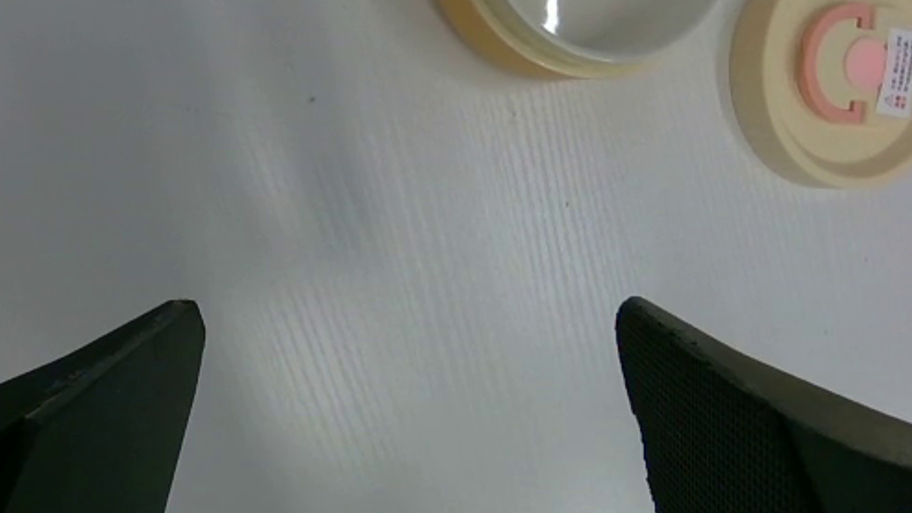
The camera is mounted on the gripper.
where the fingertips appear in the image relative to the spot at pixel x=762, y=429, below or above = above
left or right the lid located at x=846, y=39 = right
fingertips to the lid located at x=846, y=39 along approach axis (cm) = 19.6
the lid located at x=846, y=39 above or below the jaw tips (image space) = above
